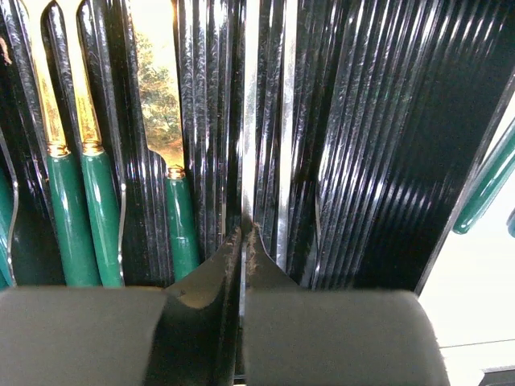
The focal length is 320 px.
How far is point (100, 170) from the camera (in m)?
0.133
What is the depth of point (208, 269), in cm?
9.3
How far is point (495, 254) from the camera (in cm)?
20.7
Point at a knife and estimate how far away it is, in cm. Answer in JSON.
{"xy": [150, 15], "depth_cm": 11.3}
